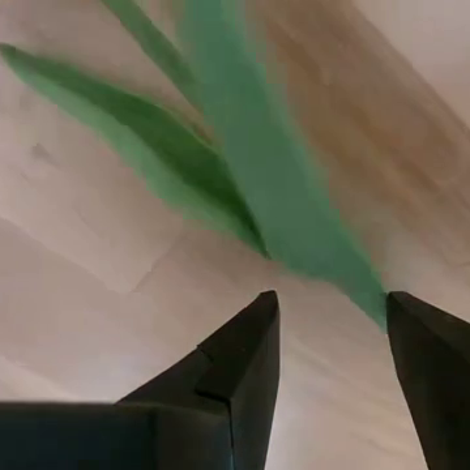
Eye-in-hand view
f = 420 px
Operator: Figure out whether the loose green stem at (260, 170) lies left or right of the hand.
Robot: To grasp the loose green stem at (260, 170), the jaws have to slide left.
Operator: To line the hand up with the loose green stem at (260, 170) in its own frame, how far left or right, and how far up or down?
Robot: Aligning the claw with the loose green stem at (260, 170) in the end effector's frame takes 1.8 centimetres left and 3.5 centimetres up.
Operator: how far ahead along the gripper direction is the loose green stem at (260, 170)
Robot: Along the gripper's pointing direction, the loose green stem at (260, 170) lies ahead of the fingertips by 0.9 centimetres.
